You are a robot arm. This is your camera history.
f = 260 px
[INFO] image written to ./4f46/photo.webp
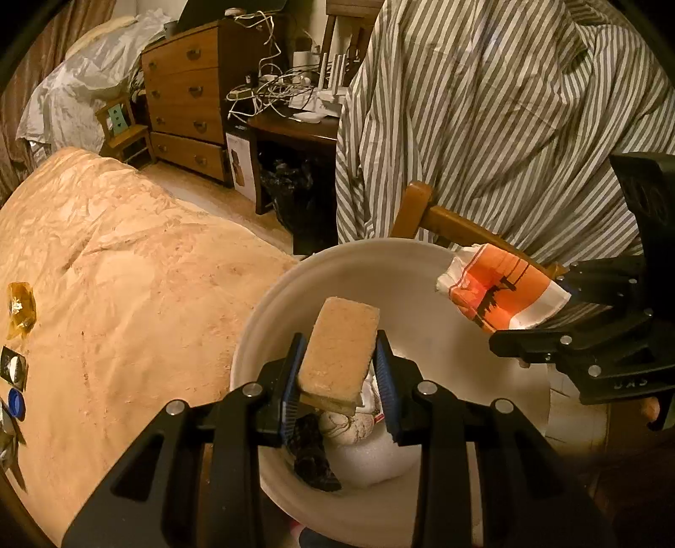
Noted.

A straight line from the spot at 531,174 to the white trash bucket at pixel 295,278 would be 0.60 m long.
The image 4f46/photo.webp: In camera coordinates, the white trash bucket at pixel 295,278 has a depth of 0.19 m.
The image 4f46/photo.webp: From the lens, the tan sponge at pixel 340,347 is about 0.10 m away.
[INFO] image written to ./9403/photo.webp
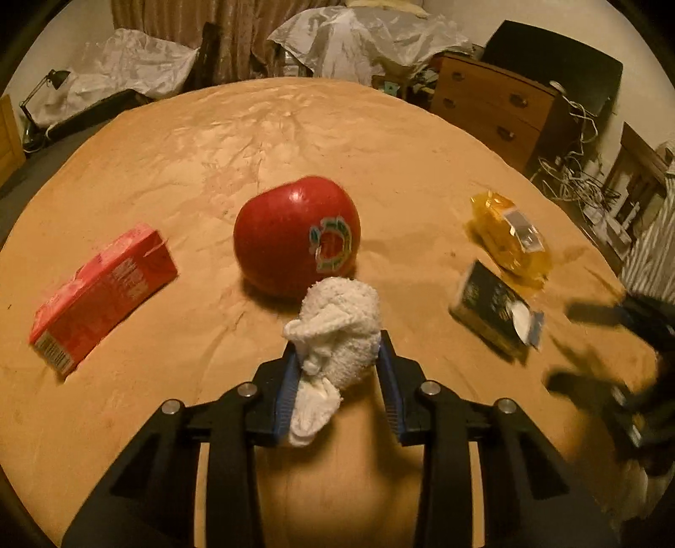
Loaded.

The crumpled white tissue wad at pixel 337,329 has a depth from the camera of 0.10 m.
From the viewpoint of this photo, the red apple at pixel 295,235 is 0.12 m away.
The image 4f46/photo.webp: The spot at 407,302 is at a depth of 0.28 m.
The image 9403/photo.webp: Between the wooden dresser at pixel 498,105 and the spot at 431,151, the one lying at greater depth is the wooden dresser at pixel 498,105.
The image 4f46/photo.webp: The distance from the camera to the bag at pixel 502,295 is 0.15 m.
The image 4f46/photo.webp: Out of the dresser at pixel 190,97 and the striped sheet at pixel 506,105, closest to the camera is the striped sheet.
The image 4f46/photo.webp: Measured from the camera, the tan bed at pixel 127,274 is 0.20 m away.
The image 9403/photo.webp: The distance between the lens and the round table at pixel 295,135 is 0.36 m.
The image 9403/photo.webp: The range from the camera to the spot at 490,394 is 0.13 m.
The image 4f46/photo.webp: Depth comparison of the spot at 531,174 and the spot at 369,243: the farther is the spot at 531,174.
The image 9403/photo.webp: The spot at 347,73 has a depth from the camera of 1.25 m.
